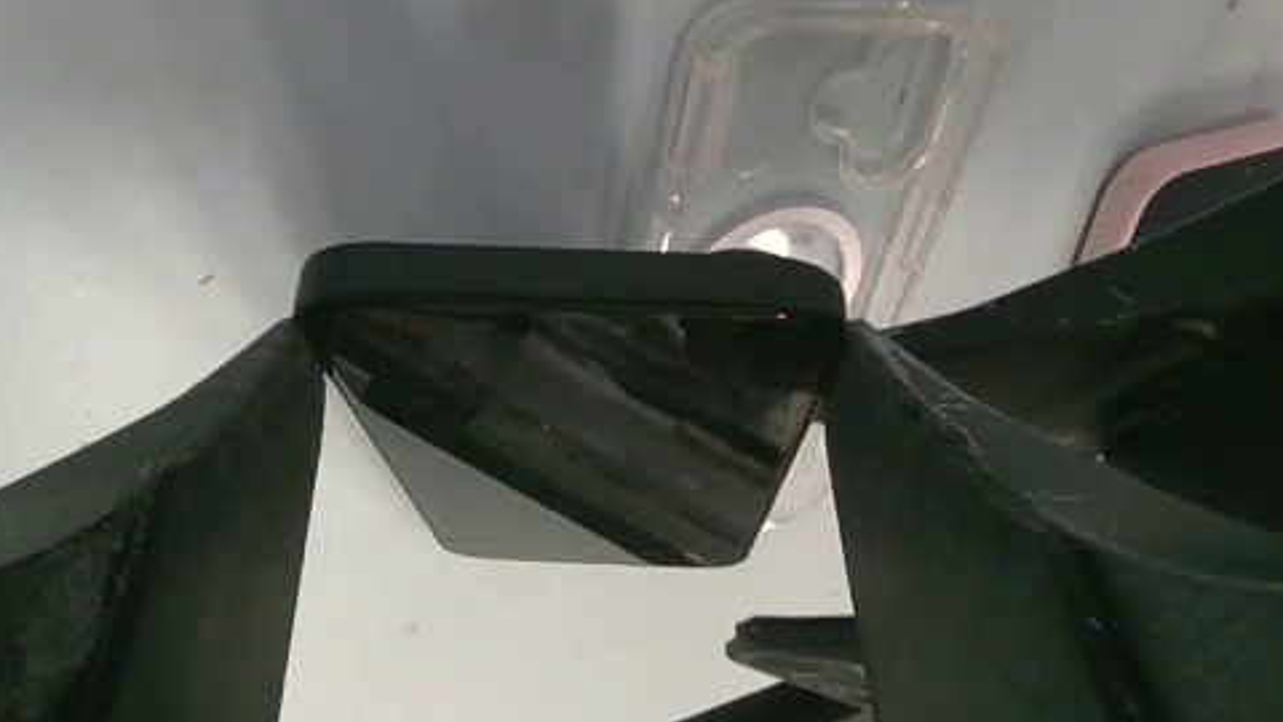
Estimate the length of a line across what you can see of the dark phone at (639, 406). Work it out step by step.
Real size ≈ 6.8 cm
Edge pixels: (349, 400), (814, 411)
Apparent size = √((814 - 349)² + (411 - 400)²) = 465 px
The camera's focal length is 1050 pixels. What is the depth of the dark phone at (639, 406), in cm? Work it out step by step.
Depth = focal length × real size / apparent size = 1050 × 6.8 / 465 = 15.4 cm
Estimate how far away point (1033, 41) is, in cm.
24.4
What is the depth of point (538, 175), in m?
0.205
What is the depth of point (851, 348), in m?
0.135
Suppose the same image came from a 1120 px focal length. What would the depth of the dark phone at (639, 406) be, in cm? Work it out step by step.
Depth = focal length × real size / apparent size = 1120 × 6.8 / 465 = 16.4 cm
